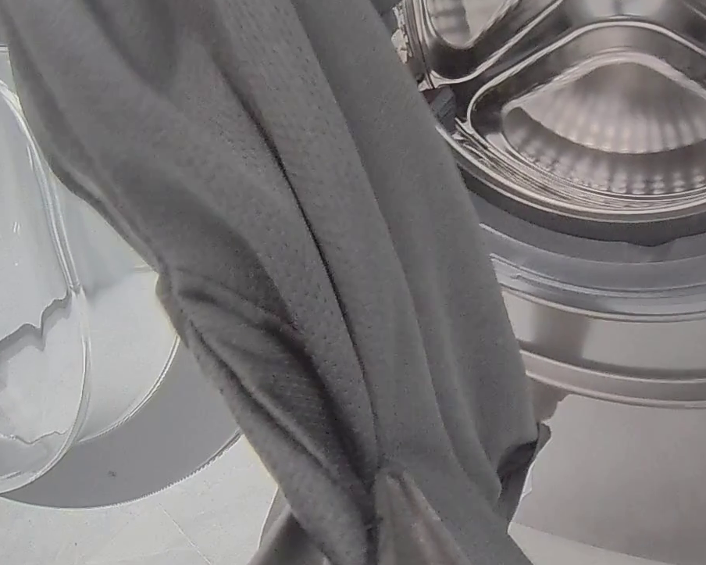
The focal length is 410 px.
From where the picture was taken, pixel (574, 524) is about 32 cm away.
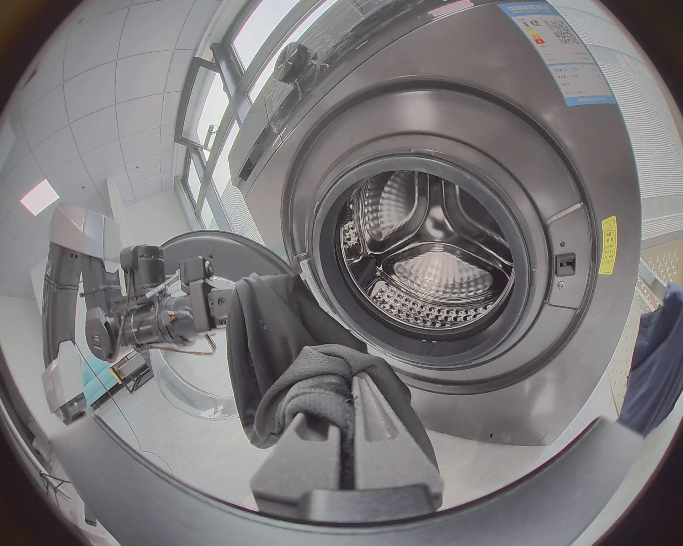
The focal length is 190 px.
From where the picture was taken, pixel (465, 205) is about 36 cm away.
